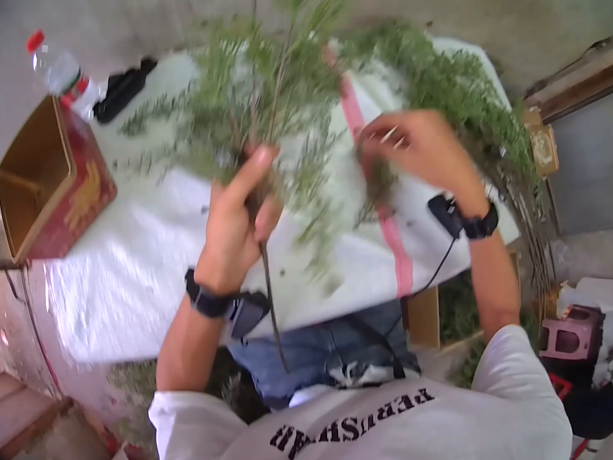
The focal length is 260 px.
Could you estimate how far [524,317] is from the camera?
3.603 feet

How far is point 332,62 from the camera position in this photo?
1.219 ft

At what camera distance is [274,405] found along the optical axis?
50.2 cm

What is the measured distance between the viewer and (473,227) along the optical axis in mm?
259

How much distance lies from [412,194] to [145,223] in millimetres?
386

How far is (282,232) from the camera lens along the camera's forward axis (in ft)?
1.165

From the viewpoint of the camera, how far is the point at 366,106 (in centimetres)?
38.4

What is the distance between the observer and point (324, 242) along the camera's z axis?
1.181ft

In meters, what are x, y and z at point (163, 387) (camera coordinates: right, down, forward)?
(-0.204, 0.219, 0.277)

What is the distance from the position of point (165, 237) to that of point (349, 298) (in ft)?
0.921

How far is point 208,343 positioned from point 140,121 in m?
0.340

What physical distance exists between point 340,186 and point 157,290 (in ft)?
1.016

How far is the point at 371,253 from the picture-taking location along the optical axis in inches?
14.41

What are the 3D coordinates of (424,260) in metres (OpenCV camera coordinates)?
(0.184, 0.049, 0.381)

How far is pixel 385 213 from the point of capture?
387 mm

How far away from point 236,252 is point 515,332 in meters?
0.373

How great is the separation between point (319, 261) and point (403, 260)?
13.0 centimetres

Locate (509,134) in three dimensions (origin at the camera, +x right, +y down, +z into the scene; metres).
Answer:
(0.424, -0.199, 0.398)
